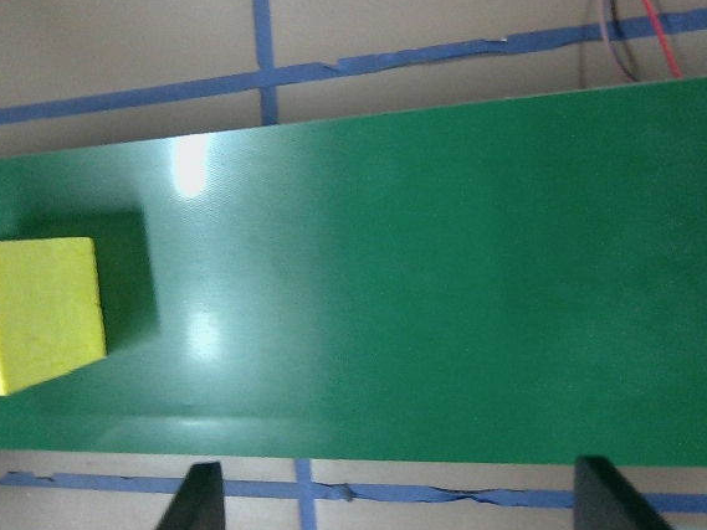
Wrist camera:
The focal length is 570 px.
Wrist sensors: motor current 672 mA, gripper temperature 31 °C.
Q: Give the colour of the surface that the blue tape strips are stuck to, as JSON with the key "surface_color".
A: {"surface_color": "beige"}
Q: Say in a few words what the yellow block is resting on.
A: A flat green board or mat
Q: So how far away from us is the yellow block at (25, 318) in this picture (inches)? Round it. Answer in a sentence.
A: From the lens, the yellow block at (25, 318) is about 10 in away.
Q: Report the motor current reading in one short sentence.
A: The motor current is 672 mA.
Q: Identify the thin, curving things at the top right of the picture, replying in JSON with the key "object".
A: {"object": "wires"}
